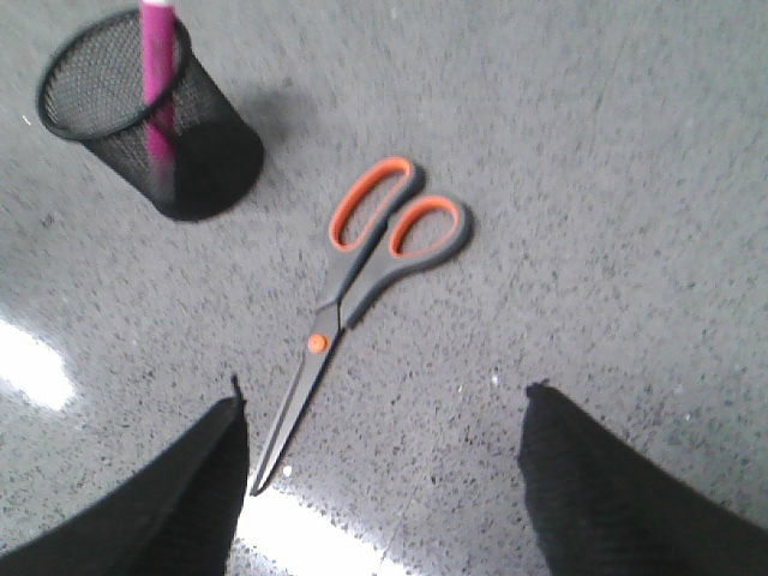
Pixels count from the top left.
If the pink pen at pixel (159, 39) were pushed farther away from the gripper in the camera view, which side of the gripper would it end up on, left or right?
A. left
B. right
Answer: A
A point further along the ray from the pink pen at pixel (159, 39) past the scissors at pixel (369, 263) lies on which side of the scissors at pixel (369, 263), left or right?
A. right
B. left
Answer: A
